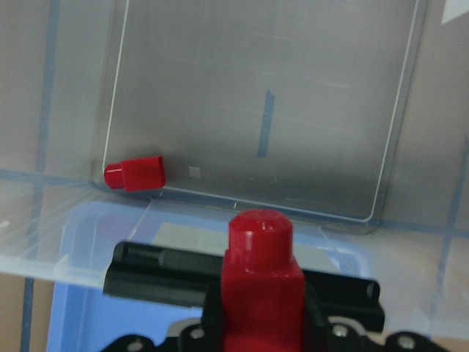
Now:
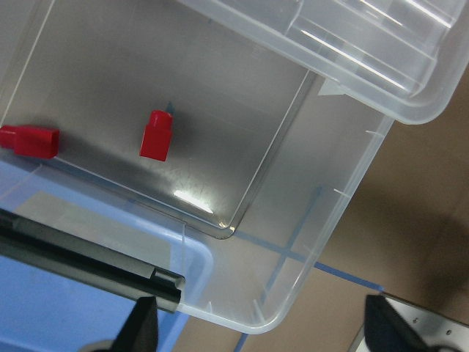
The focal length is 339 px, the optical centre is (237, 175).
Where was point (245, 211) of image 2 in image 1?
[388, 194]
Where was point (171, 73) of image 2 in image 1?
[261, 58]
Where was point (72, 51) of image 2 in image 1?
[155, 68]
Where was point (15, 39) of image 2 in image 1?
[97, 74]
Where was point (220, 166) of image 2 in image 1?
[344, 147]
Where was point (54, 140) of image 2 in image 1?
[161, 166]
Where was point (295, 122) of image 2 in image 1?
[419, 70]
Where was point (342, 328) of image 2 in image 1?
out of view
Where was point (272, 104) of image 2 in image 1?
[386, 57]
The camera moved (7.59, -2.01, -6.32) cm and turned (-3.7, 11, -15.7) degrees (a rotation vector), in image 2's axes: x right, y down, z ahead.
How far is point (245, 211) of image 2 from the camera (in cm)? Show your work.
Same point in image 1: (388, 194)
Lens distortion: small
Without the rotation = (388, 194) rotated by (3.7, -11, 15.7) degrees = (309, 201)
Disparity in x = 309 − 245 = 64 px
Pixels from centre = 309 − 237 = 72 px
Depth = (focal length × move right − pixels from centre × move ahead) ÷ disparity = (339 × 7.59 − 72 × (-6.32)) ÷ 64 = (2573.01 − (-455.04)) ÷ 64 = 3028.05 ÷ 64 = 47.3 cm
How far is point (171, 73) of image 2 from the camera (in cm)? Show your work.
Same point in image 1: (261, 58)
Lens distortion: small
Without the rotation = (261, 58) rotated by (3.7, -11, 15.7) degrees = (231, 36)
Disparity in x = 231 − 171 = 60 px
Pixels from centre = 231 − 237 = -6 px
Depth = (focal length × move right − pixels from centre × move ahead) ÷ disparity = (339 × 7.59 − (-6) × (-6.32)) ÷ 60 = (2573.01 − 37.92) ÷ 60 = 2535.09 ÷ 60 = 42.3 cm
